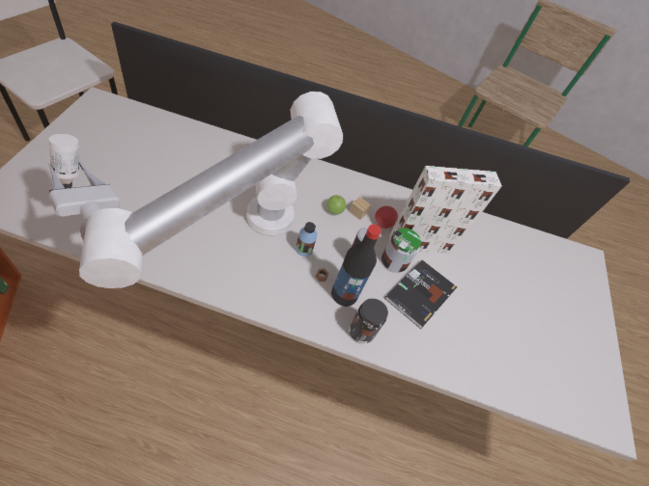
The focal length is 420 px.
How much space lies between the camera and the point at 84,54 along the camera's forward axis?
204.3 centimetres

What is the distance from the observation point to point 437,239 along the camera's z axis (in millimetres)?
1276

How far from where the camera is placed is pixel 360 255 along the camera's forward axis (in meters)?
0.99

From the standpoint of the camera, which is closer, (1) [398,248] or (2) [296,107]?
(2) [296,107]

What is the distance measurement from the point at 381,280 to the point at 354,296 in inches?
5.81

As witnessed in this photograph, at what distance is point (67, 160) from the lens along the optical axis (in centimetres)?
93.6

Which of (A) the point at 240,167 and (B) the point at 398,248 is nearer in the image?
(A) the point at 240,167

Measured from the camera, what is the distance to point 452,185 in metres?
1.09

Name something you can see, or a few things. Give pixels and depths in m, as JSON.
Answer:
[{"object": "bottle", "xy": [306, 239], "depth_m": 1.168}, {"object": "book", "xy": [420, 293], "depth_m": 1.214}, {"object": "box", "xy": [446, 205], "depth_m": 1.150}]

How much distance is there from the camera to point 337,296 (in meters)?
1.14

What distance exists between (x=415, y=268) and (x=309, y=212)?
0.37m

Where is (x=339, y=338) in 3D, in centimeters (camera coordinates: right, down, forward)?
(3.9, 25.1, 110.2)

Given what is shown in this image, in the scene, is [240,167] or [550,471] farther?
[550,471]

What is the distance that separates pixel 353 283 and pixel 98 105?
1136 millimetres

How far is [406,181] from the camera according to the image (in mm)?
1726

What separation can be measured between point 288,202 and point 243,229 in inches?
7.23

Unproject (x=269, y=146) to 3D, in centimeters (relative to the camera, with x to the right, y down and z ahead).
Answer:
(-12.1, -21.7, 93.1)

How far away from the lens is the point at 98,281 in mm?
784
